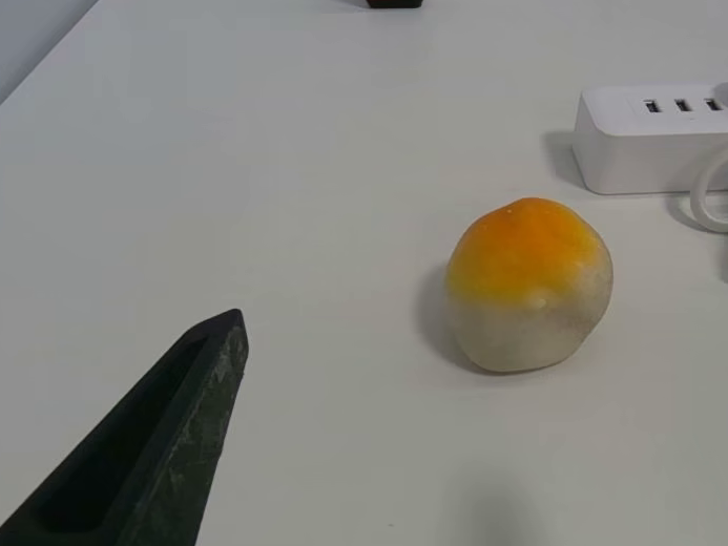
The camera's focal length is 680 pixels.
the orange-and-white bun width across: 5.5 centimetres.
the orange-and-white bun distance from viewpoint: 21.2 centimetres.
